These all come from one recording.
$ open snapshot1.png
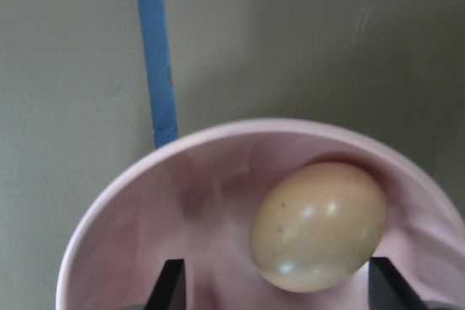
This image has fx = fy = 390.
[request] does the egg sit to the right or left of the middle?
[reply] right
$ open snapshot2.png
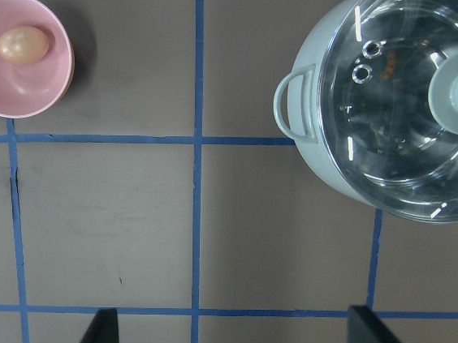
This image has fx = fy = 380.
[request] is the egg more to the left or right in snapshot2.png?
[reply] left
